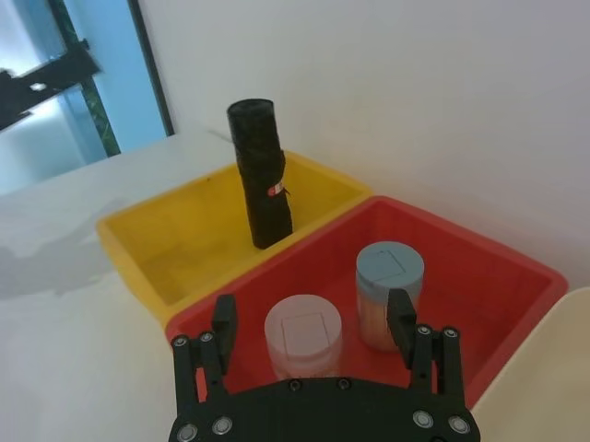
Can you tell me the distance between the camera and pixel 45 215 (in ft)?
1.74

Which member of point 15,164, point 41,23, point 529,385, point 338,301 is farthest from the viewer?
point 15,164

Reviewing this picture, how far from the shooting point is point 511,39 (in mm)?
275

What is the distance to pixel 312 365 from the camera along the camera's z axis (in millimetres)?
220

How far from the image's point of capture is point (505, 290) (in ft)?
0.96

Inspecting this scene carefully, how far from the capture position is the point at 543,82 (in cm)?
27.1

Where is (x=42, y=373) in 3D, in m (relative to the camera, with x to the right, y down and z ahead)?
(-0.221, 0.134, 0.315)

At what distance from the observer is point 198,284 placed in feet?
1.26

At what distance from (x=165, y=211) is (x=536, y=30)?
0.38m

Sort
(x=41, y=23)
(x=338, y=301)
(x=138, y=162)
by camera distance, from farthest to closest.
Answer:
(x=41, y=23), (x=138, y=162), (x=338, y=301)

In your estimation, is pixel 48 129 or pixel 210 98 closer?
pixel 210 98

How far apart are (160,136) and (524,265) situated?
0.90 metres

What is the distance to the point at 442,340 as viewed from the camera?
0.461ft

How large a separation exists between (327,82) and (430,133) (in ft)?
0.48

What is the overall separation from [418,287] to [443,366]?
0.13 meters

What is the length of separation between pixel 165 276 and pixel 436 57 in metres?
0.35

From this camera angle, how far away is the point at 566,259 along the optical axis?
31.4cm

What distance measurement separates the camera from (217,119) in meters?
0.71

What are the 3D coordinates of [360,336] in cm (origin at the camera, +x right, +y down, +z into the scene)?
(5.6, 10.0, 31.1)

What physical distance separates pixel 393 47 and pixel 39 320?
44.7 cm

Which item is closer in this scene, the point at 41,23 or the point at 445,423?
the point at 445,423

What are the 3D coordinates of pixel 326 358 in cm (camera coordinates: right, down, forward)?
(1.9, 8.5, 22.2)

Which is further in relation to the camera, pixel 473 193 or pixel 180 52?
pixel 180 52
